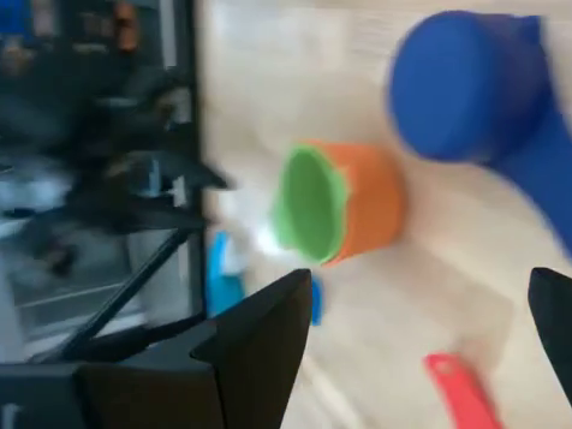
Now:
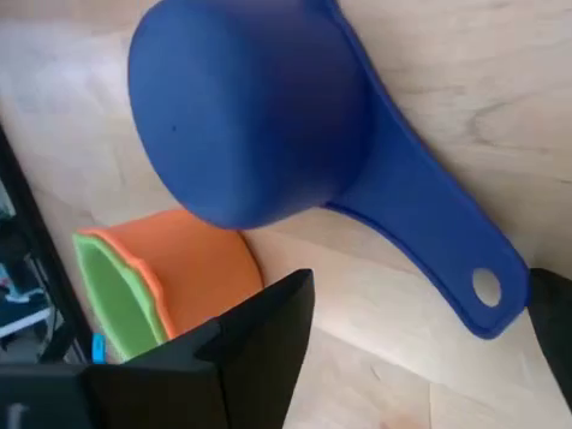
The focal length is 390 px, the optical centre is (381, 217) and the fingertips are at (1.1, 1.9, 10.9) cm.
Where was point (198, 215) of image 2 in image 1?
[415, 147]
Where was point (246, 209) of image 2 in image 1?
[450, 152]
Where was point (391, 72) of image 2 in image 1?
[563, 88]
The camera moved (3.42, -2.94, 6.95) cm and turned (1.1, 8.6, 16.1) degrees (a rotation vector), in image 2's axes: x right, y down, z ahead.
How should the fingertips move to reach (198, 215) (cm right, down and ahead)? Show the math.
Match in image 1: (415, 147)
Lens distortion: small
Without the rotation = (415, 147) rotated by (-1.1, -8.6, -16.1) degrees = (337, 156)
Parallax in x = 337 - 198 = 139 px
Pixels from centre = 337 - 381 = -44 px
Depth = (focal length · move right - pixels from centre · move ahead) / parallax = (390 · 3.42 - (-44) · 6.95) / 139 = (1333.8 - (-305.8)) / 139 = 1639.6 / 139 = 11.8 cm
Right of the camera = (x - centre x) · depth / focal length = (198 - 381) · 11.8 / 390 = -5.5 cm
Down from the camera = (y - centre y) · depth / focal length = (215 - 217) · 11.8 / 390 = -0.1 cm
Offset = (right, down, depth) - fingertips = (-5.5, -0.1, 11.8) - (1.1, 1.9, 10.9) = (-6.6, -2.0, 0.9) cm
Would the fingertips close on that exact spot? no
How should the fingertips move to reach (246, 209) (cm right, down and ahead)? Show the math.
Match in image 1: (450, 152)
Lens distortion: small
Without the rotation = (450, 152) rotated by (-1.1, -8.6, -16.1) degrees = (372, 152)
Parallax in x = 372 - 246 = 126 px
Pixels from centre = 372 - 381 = -9 px
Depth = (focal length · move right - pixels from centre · move ahead) / parallax = (390 · 3.42 - (-9) · 6.95) / 126 = (1333.8 - (-62.55)) / 126 = 1396.35 / 126 = 11.1 cm
Right of the camera = (x - centre x) · depth / focal length = (246 - 381) · 11.1 / 390 = -3.8 cm
Down from the camera = (y - centre y) · depth / focal length = (209 - 217) · 11.1 / 390 = -0.2 cm
Offset = (right, down, depth) - fingertips = (-3.8, -0.2, 11.1) - (1.1, 1.9, 10.9) = (-4.9, -2.1, 0.2) cm
Would the fingertips close on that exact spot? no
